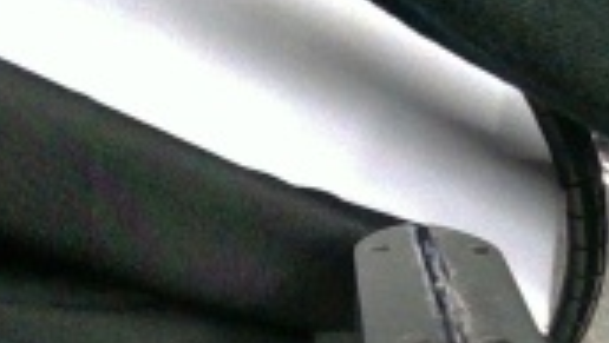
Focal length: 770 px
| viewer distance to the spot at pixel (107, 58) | 6 inches. |
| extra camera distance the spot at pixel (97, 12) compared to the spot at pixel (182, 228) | 1 inch. |
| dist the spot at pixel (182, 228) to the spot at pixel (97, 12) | 2 inches. |
